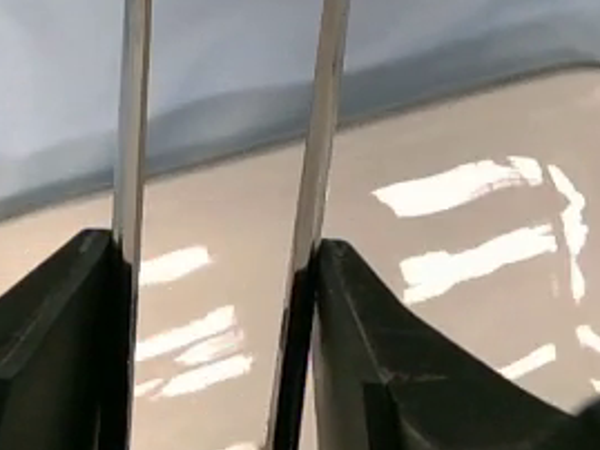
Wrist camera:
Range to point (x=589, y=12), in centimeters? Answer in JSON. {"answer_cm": 31.3}
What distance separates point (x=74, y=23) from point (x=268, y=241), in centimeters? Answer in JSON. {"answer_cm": 9.8}
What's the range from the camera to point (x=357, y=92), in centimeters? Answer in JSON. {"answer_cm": 30.5}
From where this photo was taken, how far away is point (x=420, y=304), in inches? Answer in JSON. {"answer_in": 12.7}
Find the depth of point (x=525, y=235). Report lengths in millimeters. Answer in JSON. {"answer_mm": 318}
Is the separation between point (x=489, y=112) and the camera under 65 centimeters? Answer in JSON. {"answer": true}
